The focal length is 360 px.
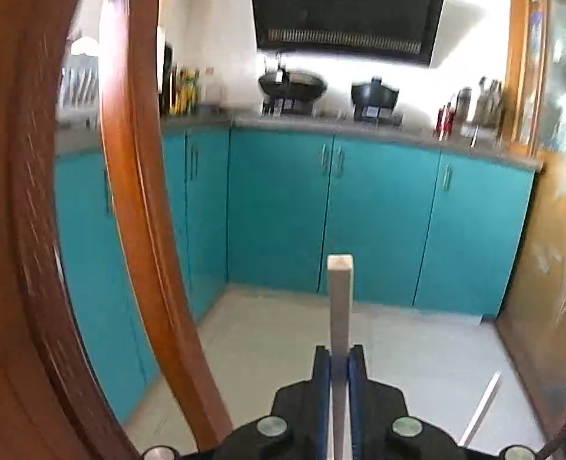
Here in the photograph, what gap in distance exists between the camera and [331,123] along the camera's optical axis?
1333 mm

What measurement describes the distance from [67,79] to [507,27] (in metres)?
1.951

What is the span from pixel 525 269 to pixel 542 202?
28.6 centimetres

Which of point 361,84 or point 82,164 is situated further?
point 361,84

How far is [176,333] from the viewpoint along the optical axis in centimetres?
25.4

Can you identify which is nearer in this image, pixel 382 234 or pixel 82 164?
pixel 82 164

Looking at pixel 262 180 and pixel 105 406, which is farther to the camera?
pixel 262 180

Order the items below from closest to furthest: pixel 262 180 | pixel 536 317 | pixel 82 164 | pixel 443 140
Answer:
1. pixel 82 164
2. pixel 536 317
3. pixel 443 140
4. pixel 262 180

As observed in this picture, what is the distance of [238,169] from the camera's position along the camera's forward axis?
4.821 feet

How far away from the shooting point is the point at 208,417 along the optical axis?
0.281 meters

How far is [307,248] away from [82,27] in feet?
4.257

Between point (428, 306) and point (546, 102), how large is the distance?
3.456 feet

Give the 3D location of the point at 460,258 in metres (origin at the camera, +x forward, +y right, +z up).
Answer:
(1.362, 0.729, -0.110)

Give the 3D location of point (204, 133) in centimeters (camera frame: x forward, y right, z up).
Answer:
(120.8, -27.8, 33.3)

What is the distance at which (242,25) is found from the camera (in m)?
1.709

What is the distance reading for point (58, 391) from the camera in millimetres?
134

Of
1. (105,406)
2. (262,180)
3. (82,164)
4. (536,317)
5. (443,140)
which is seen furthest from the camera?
(262,180)

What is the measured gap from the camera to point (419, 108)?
165.5cm

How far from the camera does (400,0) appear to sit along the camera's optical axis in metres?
1.328

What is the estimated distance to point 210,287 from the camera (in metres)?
1.445

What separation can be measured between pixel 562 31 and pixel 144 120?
1.583 meters

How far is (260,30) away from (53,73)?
173.9 centimetres

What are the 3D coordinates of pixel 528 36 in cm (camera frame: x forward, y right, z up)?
(130.3, 115.6, 101.8)
